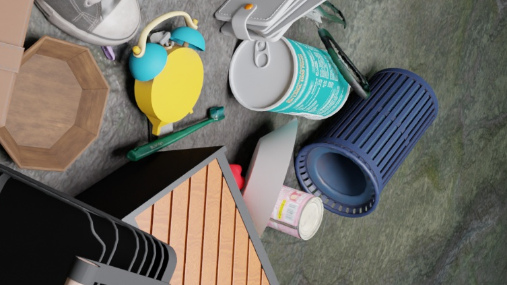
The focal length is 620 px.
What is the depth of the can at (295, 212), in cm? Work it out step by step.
Opposite edges: (275, 205), (321, 223)
True size ≈ 7.3 cm
Size in the image = √((321 − 275)² + (223 − 205)²) = 49 px
Depth = focal length × true size / size in the image = 620 × 7.3 / 49 = 92.4 cm
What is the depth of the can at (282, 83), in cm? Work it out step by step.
Opposite edges: (228, 69), (350, 86)
True size ≈ 16.3 cm
Size in the image = √((350 − 228)² + (86 − 69)²) = 123 px
Depth = focal length × true size / size in the image = 620 × 16.3 / 123 = 82.2 cm
